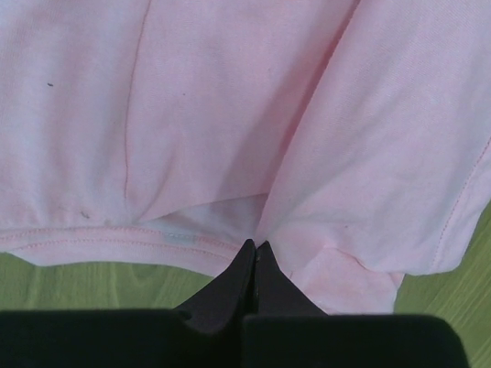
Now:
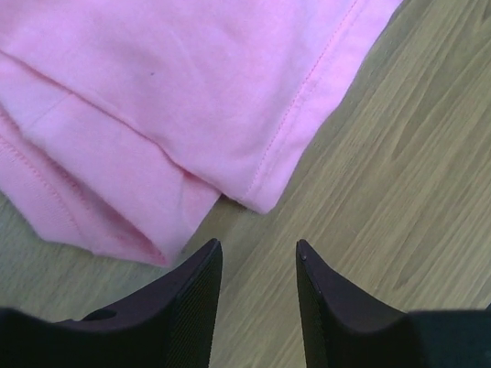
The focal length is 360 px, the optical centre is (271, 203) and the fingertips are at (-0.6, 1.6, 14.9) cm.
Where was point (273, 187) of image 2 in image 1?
[454, 254]
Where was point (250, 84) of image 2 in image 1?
[421, 203]
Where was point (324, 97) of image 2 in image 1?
out of view
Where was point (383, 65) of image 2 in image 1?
out of view
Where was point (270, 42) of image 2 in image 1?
[436, 168]
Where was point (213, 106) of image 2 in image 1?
[393, 228]
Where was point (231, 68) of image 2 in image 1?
[404, 199]
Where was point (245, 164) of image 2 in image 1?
[425, 250]
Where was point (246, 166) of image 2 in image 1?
[426, 251]
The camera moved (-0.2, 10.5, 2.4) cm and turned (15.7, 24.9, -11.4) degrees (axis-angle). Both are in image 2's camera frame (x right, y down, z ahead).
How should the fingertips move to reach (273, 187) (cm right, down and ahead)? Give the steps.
Same point in image 1: (454, 254)
Lens distortion: small
Corrected for the turn = (454, 254) rotated by (-15.7, -24.9, 11.4) degrees = (269, 371)
Shift in y = 371 - 187 = 184 px
Pixels from centre = 371 - 203 = 168 px
Depth = (focal length · move down - pixels from centre · move ahead) / shift = (360 · 10.5 - 168 · 2.4) / 184 = (3780 - 403.2) / 184 = 3376.8 / 184 = 18.4 cm
Right of the camera = (x - centre x) · depth / focal length = (273 - 271) · 18.4 / 360 = 0.1 cm
Down from the camera = (y - centre y) · depth / focal length = (187 - 203) · 18.4 / 360 = -0.8 cm
From the fingertips = (right, down, depth) - fingertips = (0.1, -0.8, 18.4) - (-0.6, 1.6, 14.9) = (0.7, -2.4, 3.5) cm
Between the fingers? no
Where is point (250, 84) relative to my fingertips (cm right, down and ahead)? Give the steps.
Same point in image 1: (421, 203)
Lens distortion: small
Corrected for the turn = (421, 203) rotated by (-15.7, -24.9, 11.4) degrees = (247, 315)
Shift in y = 315 - 84 = 231 px
Pixels from centre = 315 - 203 = 112 px
Depth = (focal length · move down - pixels from centre · move ahead) / shift = (360 · 10.5 - 112 · 2.4) / 231 = (3780 - 268.8) / 231 = 3511.2 / 231 = 15.2 cm
Right of the camera = (x - centre x) · depth / focal length = (250 - 271) · 15.2 / 360 = -0.9 cm
Down from the camera = (y - centre y) · depth / focal length = (84 - 203) · 15.2 / 360 = -5.0 cm
From the fingertips = (right, down, depth) - fingertips = (-0.9, -5.0, 15.2) - (-0.6, 1.6, 14.9) = (-0.3, -6.6, 0.3) cm
Between the fingers? no
